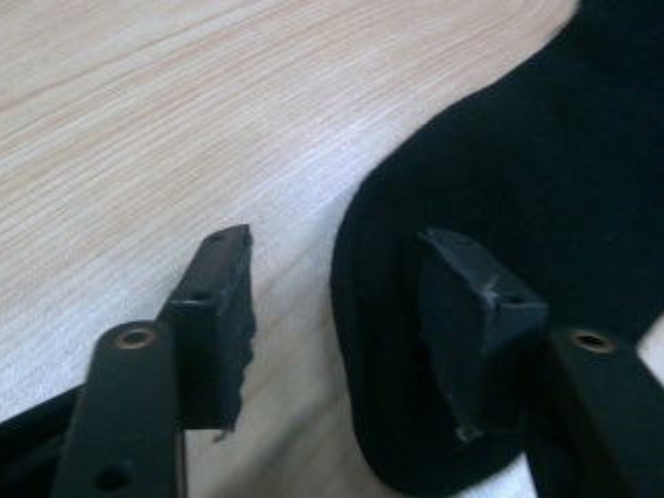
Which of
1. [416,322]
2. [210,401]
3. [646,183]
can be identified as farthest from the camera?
[646,183]

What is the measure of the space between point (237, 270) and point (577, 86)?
5.33 inches

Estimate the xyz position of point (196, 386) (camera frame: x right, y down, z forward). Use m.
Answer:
(-0.022, 0.023, 0.072)

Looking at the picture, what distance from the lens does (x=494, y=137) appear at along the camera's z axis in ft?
0.43

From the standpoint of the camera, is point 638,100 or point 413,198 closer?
point 413,198

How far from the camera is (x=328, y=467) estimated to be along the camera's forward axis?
98 millimetres

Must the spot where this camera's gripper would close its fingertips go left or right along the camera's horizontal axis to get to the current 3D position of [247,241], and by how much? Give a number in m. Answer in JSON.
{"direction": "left", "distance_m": 0.019}

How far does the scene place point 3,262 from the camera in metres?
0.11

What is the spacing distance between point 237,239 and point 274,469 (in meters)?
0.05

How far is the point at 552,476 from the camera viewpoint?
6.4 centimetres

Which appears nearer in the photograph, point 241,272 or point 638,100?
point 241,272

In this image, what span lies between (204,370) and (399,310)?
0.04 metres

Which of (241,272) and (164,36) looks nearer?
(241,272)

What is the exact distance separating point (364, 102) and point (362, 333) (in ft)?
0.27

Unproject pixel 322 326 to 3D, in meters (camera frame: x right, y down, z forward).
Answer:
(-0.003, 0.019, 0.111)

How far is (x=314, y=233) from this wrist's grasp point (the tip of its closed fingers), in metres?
0.02

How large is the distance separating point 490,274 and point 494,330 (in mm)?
12

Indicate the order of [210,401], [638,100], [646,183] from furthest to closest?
[638,100] → [646,183] → [210,401]

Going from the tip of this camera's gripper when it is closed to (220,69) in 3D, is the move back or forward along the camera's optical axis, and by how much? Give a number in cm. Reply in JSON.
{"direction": "forward", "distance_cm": 3.2}

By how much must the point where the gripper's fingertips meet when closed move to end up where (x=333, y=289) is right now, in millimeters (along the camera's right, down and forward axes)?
(0, 2, -6)

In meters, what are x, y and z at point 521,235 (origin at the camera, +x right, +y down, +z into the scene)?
(0.046, -0.003, 0.113)

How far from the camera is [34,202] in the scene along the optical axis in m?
0.12

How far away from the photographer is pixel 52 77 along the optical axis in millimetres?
137

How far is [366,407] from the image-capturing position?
9.4cm

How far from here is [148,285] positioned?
0.11 m

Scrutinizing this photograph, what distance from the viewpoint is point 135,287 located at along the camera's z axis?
110 mm

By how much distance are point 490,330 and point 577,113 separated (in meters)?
0.10
